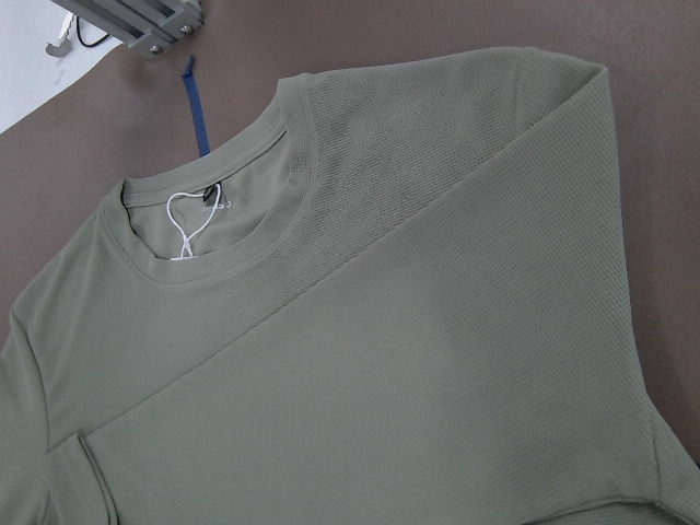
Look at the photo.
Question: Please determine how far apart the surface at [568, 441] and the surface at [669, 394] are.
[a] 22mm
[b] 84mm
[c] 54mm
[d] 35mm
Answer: [c]

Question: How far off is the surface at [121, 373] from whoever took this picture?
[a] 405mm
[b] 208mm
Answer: [a]

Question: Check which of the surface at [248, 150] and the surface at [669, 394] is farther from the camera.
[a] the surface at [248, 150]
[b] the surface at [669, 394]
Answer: [a]

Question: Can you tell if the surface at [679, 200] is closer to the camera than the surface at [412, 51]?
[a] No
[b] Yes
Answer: [b]

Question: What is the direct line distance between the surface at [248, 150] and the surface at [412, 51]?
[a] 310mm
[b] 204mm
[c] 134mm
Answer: [c]

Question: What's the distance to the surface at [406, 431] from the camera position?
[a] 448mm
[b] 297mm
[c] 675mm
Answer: [b]

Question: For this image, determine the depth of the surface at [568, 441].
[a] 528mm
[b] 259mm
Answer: [b]

